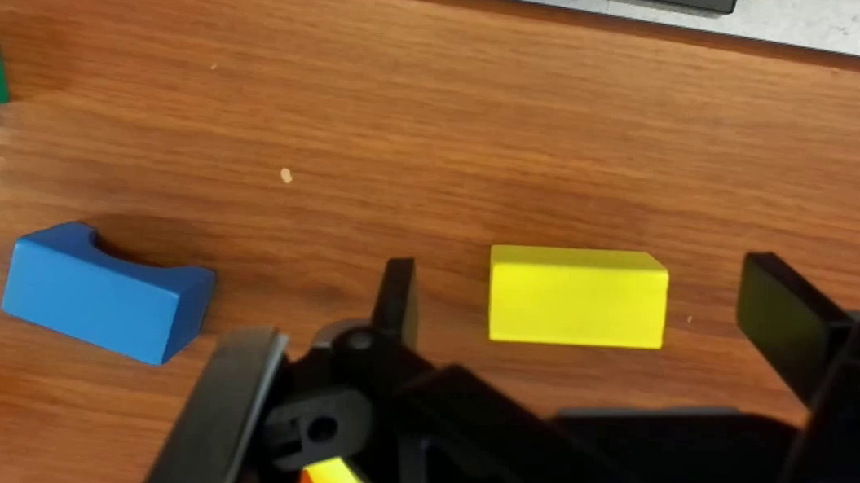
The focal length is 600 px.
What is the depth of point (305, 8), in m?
0.225
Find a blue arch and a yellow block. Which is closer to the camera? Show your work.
Blue arch: pixel (104, 296), depth ≈ 21.7 cm
Yellow block: pixel (577, 299), depth ≈ 17.0 cm
Comparison: 17.0 < 21.7
Answer: yellow block
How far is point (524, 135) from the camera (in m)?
0.230
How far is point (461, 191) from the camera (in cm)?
23.5
